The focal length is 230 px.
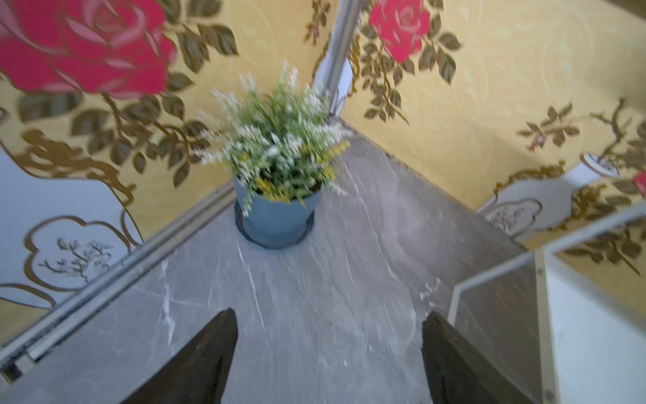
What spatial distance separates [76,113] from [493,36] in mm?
584

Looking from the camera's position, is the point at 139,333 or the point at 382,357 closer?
the point at 139,333

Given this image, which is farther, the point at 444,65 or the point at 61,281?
the point at 444,65

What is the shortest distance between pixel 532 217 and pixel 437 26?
0.446 m

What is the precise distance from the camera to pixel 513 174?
19.33 inches

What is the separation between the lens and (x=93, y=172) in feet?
0.797

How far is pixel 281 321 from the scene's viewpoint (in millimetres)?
307

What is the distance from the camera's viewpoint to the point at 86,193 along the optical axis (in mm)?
249

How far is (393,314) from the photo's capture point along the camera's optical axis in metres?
0.354

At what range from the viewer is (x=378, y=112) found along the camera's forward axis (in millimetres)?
578

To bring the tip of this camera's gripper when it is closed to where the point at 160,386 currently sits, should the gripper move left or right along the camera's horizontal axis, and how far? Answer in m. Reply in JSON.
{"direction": "left", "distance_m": 0.043}

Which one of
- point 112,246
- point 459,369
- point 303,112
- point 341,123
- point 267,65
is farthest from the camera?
point 341,123

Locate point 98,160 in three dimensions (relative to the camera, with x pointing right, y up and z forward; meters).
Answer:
(-0.242, 0.035, 0.241)

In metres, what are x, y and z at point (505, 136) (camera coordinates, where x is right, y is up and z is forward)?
(0.371, 0.112, 0.462)

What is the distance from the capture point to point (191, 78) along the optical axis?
27.6 centimetres

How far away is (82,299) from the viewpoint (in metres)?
0.273

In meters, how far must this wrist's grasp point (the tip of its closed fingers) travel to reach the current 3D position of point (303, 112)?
0.215

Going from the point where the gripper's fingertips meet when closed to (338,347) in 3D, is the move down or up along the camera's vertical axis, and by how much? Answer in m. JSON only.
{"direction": "down", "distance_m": 0.144}

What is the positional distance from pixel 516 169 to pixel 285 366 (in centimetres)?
56.2

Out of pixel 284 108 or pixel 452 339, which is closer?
pixel 452 339

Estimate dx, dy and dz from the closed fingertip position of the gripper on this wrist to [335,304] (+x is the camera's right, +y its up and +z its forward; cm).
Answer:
(1.6, -10.3, 24.3)

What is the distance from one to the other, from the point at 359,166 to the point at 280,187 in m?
0.312

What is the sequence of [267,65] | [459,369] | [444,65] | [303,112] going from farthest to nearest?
[444,65], [267,65], [303,112], [459,369]

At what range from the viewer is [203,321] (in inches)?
11.17

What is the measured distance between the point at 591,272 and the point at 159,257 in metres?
0.864

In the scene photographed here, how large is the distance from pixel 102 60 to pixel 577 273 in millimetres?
553

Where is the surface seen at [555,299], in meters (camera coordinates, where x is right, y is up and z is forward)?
(0.251, -0.106, 0.244)
